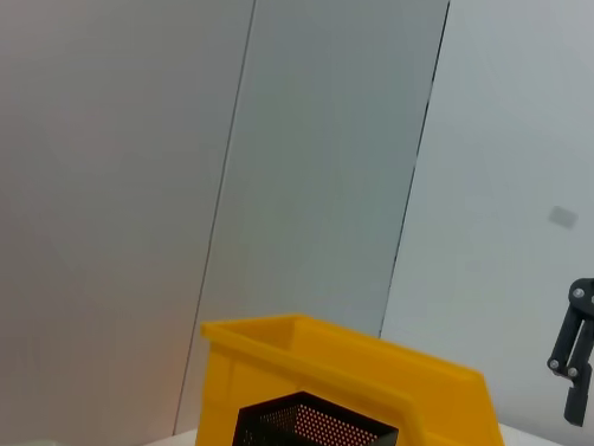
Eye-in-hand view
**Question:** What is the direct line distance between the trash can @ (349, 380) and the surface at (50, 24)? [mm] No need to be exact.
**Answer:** Approx. 302 mm.

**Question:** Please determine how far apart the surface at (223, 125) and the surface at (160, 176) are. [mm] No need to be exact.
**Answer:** Approx. 83 mm.

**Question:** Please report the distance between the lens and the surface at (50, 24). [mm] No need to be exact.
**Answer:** Approx. 461 mm.

